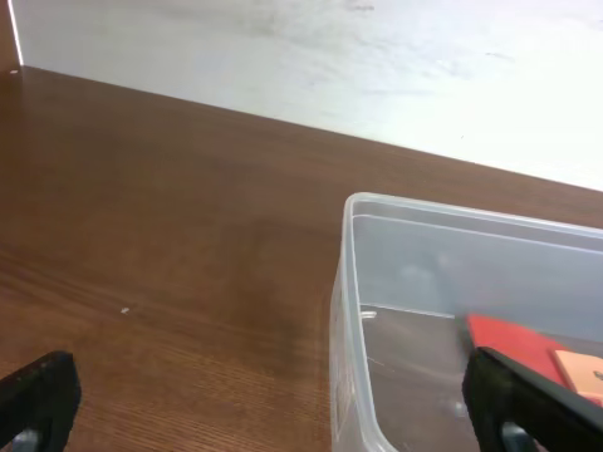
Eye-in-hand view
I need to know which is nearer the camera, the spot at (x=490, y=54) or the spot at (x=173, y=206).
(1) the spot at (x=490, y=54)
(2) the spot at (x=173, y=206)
(2) the spot at (x=173, y=206)
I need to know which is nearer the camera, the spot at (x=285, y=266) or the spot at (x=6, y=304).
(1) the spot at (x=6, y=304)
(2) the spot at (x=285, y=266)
(1) the spot at (x=6, y=304)
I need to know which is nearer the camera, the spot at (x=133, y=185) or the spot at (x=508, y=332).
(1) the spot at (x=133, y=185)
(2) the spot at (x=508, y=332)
(2) the spot at (x=508, y=332)
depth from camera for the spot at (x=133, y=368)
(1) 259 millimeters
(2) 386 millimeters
(1) 259 millimeters
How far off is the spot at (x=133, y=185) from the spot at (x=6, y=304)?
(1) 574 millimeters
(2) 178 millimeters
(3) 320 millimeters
(2) 178 millimeters
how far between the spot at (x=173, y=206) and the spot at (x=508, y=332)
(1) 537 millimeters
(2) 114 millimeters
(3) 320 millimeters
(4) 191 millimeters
(3) 320 millimeters
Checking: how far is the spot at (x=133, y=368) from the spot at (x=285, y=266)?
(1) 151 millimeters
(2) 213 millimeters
(1) 151 millimeters
